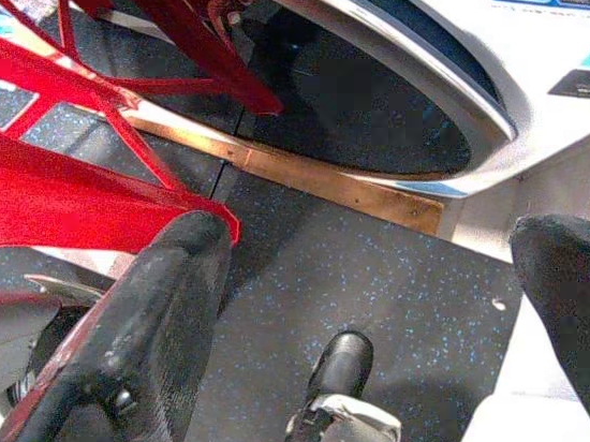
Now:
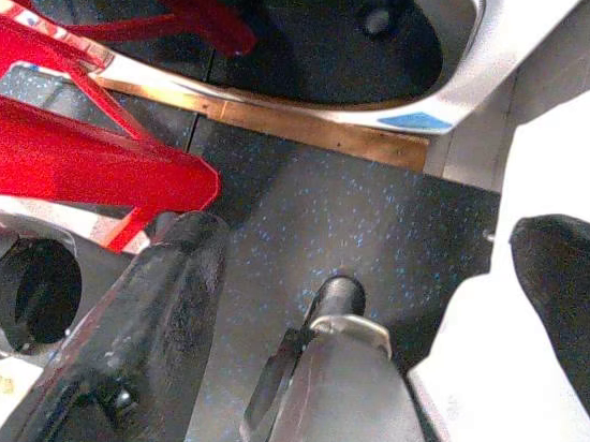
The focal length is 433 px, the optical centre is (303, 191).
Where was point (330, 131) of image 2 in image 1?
[350, 187]
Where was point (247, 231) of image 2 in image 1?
[263, 279]
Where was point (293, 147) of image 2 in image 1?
[313, 201]
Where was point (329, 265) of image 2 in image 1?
[340, 320]
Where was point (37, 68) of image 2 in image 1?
[76, 105]
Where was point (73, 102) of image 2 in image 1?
[106, 140]
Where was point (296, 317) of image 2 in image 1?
[305, 368]
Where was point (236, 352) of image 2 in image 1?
[243, 398]
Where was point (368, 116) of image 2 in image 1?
[388, 180]
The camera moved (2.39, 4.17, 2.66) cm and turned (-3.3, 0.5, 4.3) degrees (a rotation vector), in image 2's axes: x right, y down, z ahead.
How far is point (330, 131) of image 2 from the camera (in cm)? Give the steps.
Same point in image 1: (350, 187)
Lens distortion: small
With the camera's turn undone = (350, 187) rotated by (3.3, -0.5, -4.3) degrees = (345, 159)
Parallax in y = 159 - 131 = 28 px
Pixels from centre = 159 - 191 = -32 px
Depth = (focal length · move down - pixels from centre · move ahead) / parallax = (433 · 4.17 - (-32) · 2.66) / 28 = (1805.61 - (-85.12)) / 28 = 1890.73 / 28 = 67.5 cm
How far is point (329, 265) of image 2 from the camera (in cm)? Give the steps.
Same point in image 1: (340, 320)
Lens distortion: small
With the camera's turn undone = (340, 320) rotated by (3.3, -0.5, -4.3) degrees = (344, 290)
Parallax in y = 290 - 265 = 25 px
Pixels from centre = 290 - 191 = 99 px
Depth = (focal length · move down - pixels from centre · move ahead) / parallax = (433 · 4.17 - 99 · 2.66) / 25 = (1805.61 - 263.34) / 25 = 1542.27 / 25 = 61.7 cm
